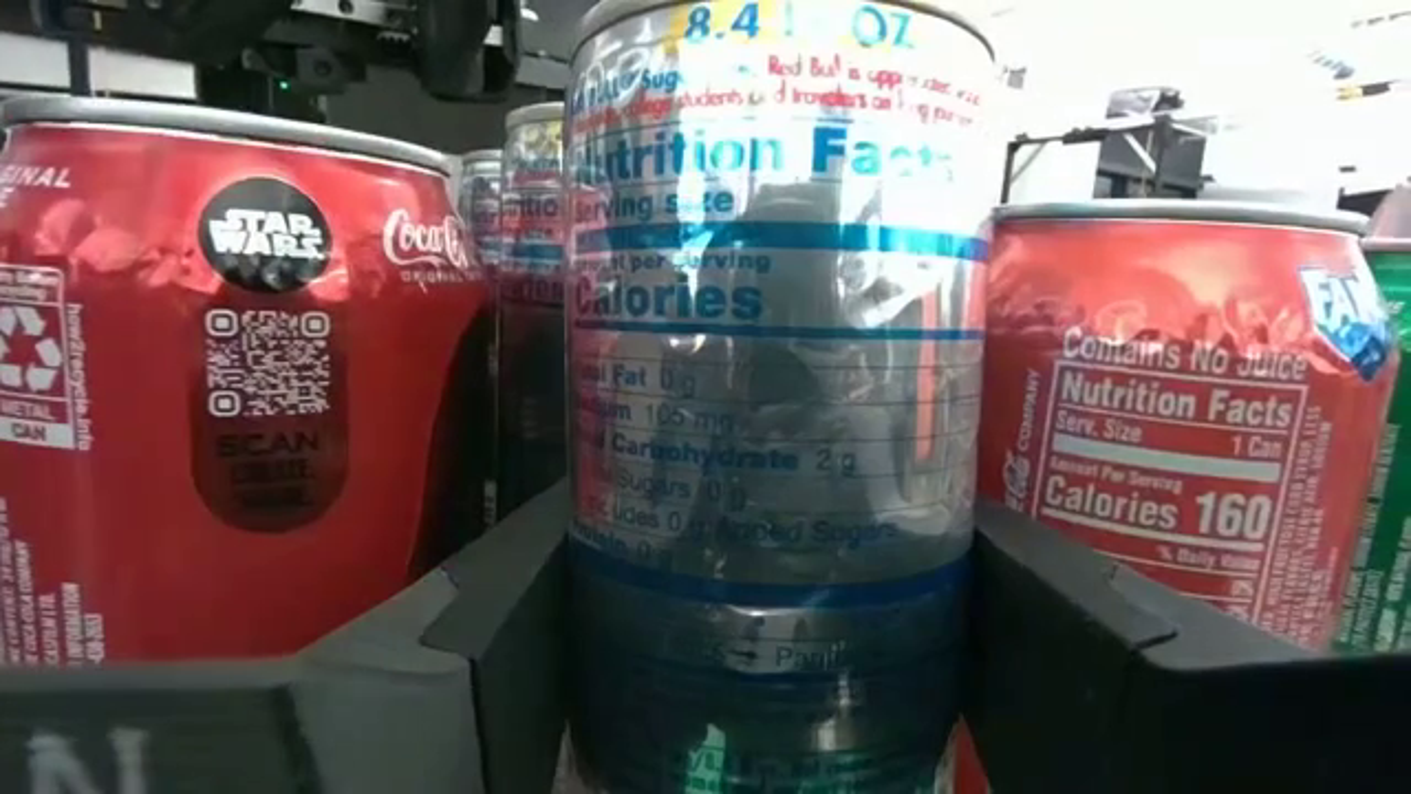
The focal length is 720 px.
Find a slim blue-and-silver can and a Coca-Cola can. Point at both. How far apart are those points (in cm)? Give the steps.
Slim blue-and-silver can: at (770, 331), depth ≈ 6.9 cm
Coca-Cola can: at (232, 378), depth ≈ 8.0 cm
Difference across the image ≈ 6.0 cm
Depth difference = 8.0 - 6.9 = 1.1 cm
Straight-line distance = √(difference across the image² + depth difference²) = √(6.0² + 1.1²) = 6.1 cm
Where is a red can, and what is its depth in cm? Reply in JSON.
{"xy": [1182, 420], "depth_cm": 9.3}
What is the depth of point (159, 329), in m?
0.077
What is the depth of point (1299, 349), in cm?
8.9
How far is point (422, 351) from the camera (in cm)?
9.6
